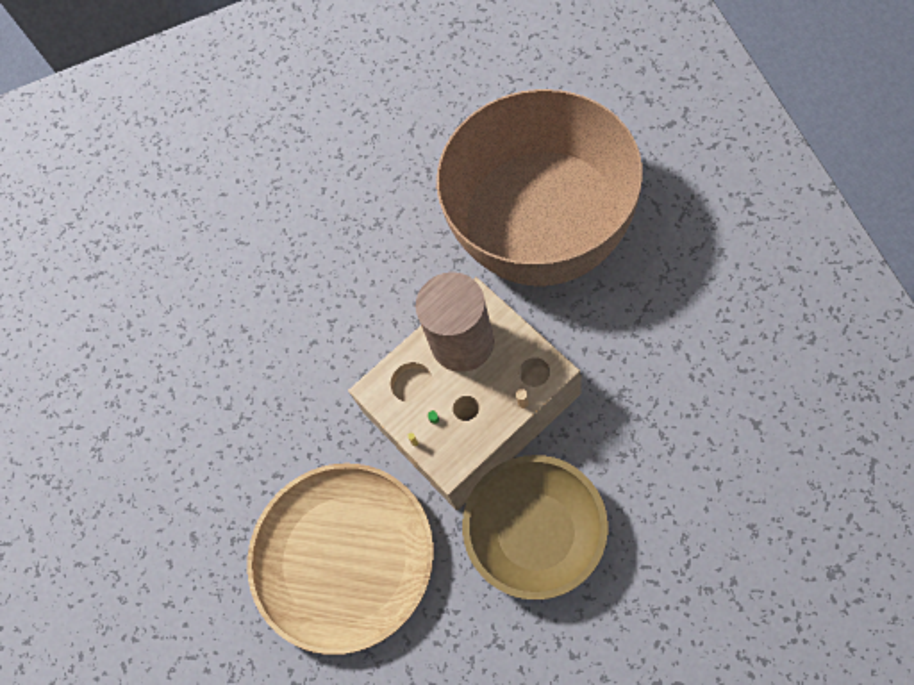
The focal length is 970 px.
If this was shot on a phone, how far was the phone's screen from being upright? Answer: Roughly 66 deg.
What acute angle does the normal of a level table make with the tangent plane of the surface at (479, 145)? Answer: Roughly 13 deg.
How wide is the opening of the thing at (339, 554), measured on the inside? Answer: Roughly 12.5 centimetres.
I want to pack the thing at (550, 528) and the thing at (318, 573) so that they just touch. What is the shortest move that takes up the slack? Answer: Roughly 2.3 centimetres.
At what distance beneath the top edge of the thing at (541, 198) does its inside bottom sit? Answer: Roughly 6.2 centimetres.
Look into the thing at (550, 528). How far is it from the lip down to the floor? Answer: Roughly 2.1 centimetres.
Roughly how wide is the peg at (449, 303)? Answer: Roughly 4.6 centimetres.
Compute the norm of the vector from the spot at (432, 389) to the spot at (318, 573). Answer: Roughly 15.3 centimetres.
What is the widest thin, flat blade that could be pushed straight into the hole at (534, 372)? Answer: Roughly 2.2 centimetres.
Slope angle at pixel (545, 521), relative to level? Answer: Roughly 0 deg.
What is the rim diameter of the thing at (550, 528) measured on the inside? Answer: Roughly 8.9 centimetres.
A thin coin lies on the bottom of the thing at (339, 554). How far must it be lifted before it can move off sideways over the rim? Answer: Roughly 1.4 centimetres.
